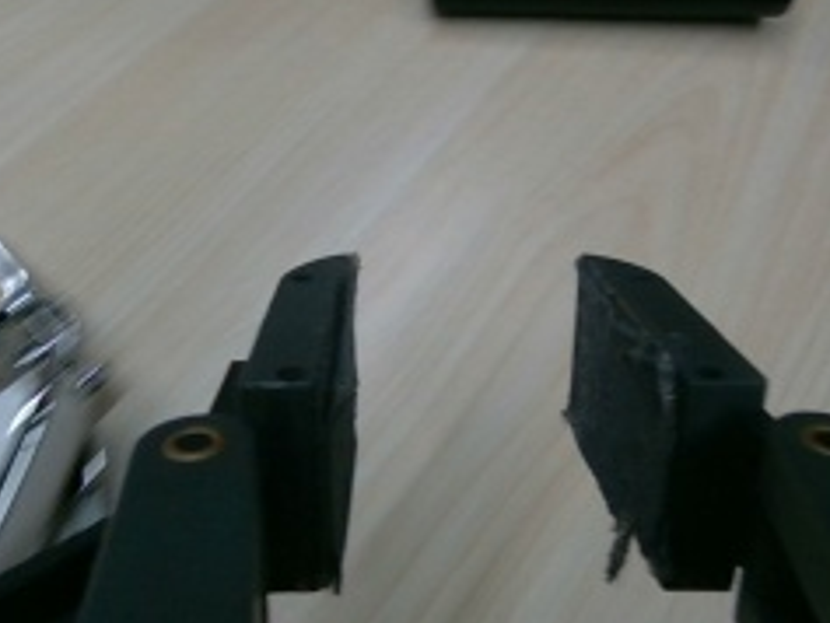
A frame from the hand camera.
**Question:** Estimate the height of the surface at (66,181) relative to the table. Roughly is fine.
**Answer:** 0 mm

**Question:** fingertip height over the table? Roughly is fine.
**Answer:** 49 mm

